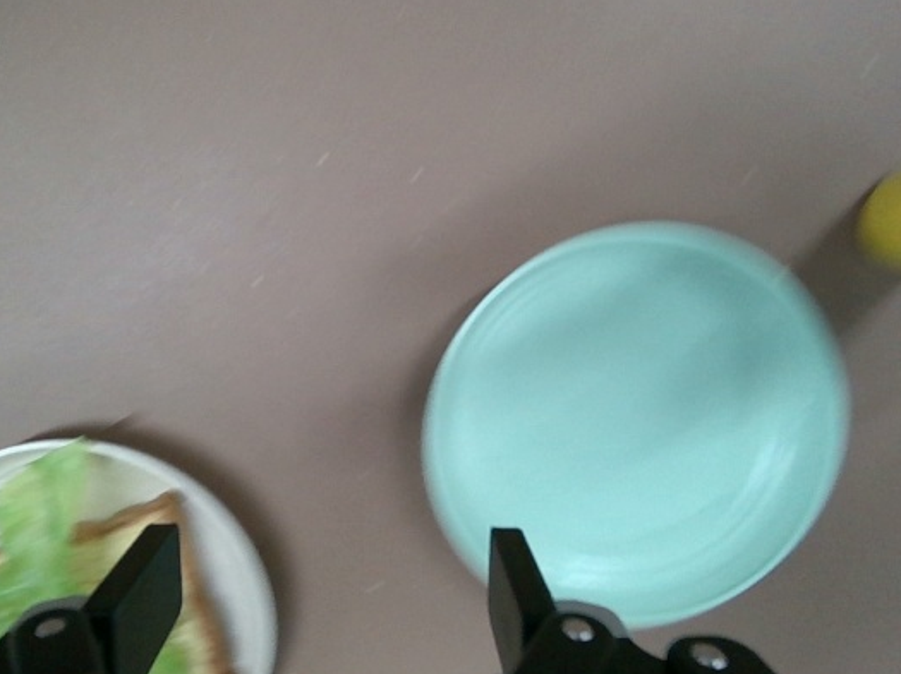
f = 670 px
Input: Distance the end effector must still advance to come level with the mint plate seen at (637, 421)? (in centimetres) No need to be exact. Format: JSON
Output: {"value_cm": 17}
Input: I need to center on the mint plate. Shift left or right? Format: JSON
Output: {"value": "right"}
